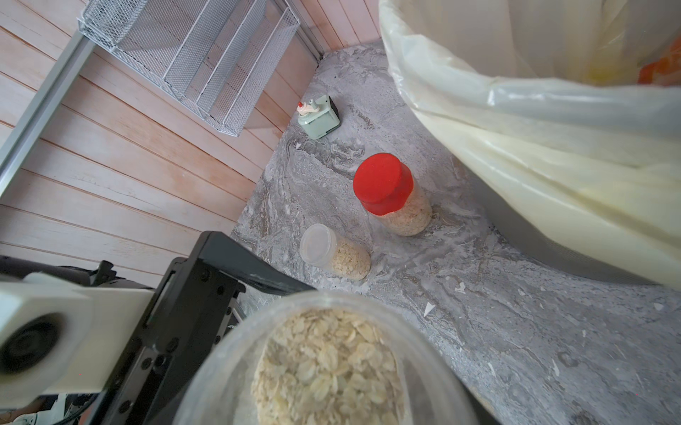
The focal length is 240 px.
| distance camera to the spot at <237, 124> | 57.4 cm |
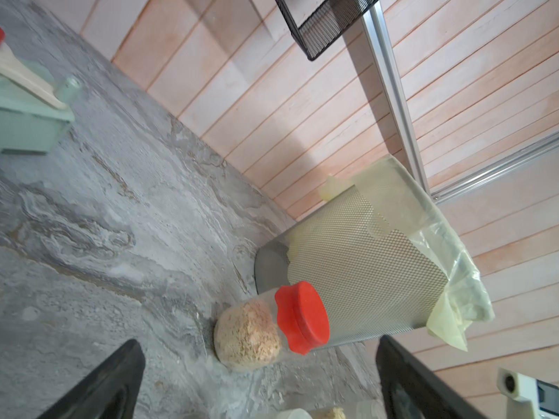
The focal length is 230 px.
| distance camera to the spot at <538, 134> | 77.0 cm |
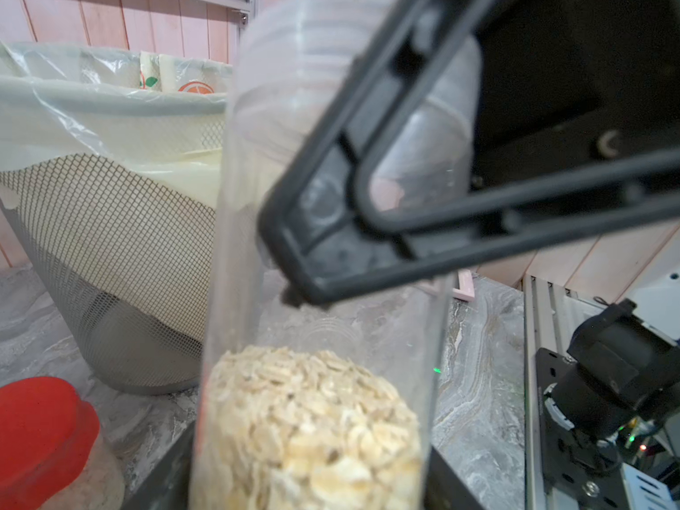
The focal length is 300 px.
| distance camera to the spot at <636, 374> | 31.3 cm |
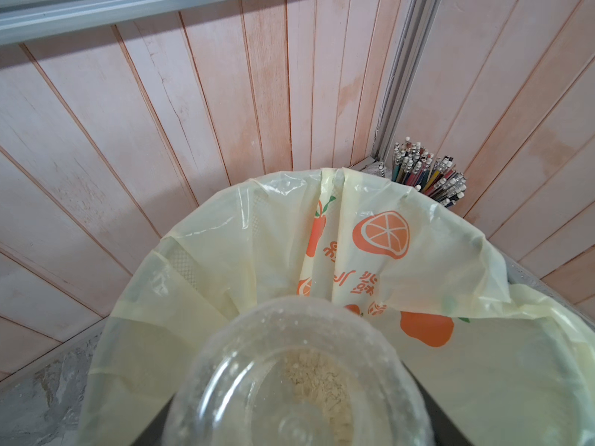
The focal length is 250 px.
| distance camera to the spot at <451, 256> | 18.8 cm |
